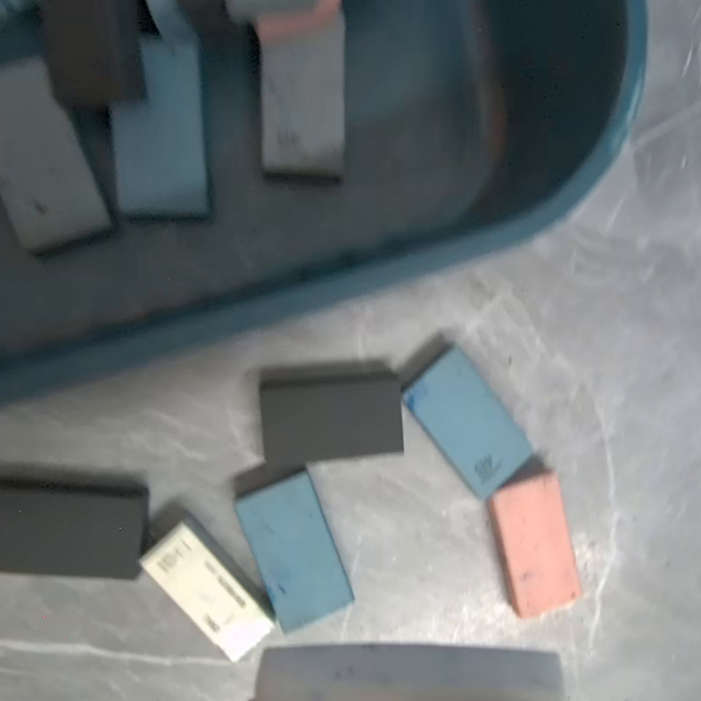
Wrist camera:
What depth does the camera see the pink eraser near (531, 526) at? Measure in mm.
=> Approx. 207 millimetres.
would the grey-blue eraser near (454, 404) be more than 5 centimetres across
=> No.
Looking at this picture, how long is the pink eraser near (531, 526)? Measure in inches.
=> Approx. 1.8 inches.
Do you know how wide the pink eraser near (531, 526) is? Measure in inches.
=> Approx. 1.0 inches.
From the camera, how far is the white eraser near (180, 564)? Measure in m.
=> Approx. 0.182 metres.
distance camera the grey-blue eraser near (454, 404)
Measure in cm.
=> Approx. 19.7 centimetres.
